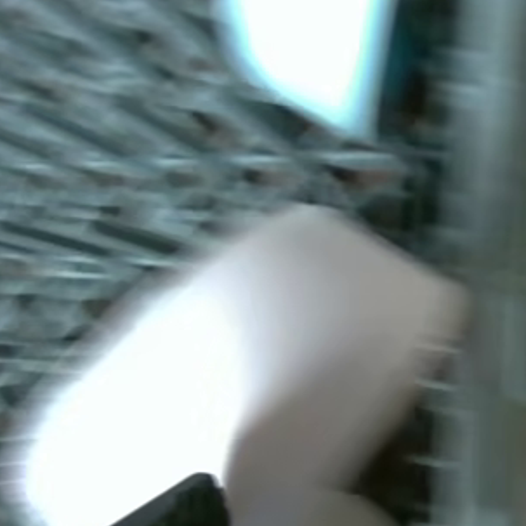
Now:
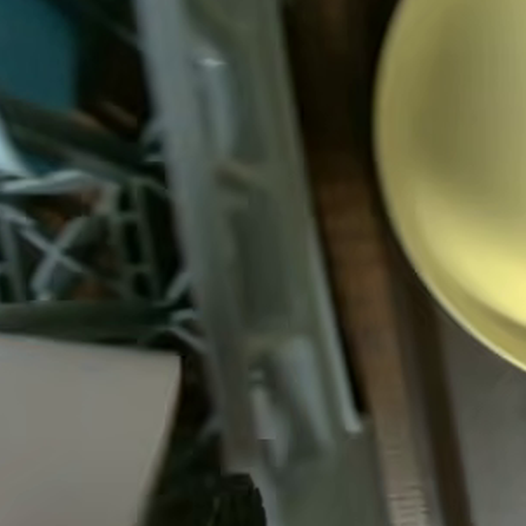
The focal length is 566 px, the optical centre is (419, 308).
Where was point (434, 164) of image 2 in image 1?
out of view
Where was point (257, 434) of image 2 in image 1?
[480, 336]
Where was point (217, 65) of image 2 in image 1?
[513, 83]
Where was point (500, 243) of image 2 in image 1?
out of view
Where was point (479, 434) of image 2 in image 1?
out of view
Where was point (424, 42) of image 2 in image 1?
out of view
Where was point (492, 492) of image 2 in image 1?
out of view
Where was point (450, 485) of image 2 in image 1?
out of view
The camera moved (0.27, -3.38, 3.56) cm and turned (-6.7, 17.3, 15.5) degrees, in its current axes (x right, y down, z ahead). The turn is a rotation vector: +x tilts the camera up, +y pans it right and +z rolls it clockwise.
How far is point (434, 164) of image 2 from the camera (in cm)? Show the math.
Match in image 1: out of view, so can't triangulate
Depth by eye ≈ 20.3 cm
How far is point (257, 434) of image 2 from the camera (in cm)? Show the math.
Match in image 1: (480, 336)
Lens distortion: small
Without the rotation = (480, 336) rotated by (6.7, -17.3, -15.5) degrees = (306, 276)
Parallax in y = 276 − 434 = -158 px
Pixels from centre = 276 − 308 = -32 px
Depth = (focal length × move down − pixels from centre × move ahead) ÷ parallax = (566 × (-3.38) − (-32) × 3.56) ÷ (-158) = (-1913.08 − (-113.92)) ÷ (-158) = -1799.16 ÷ (-158) = 11.4 cm
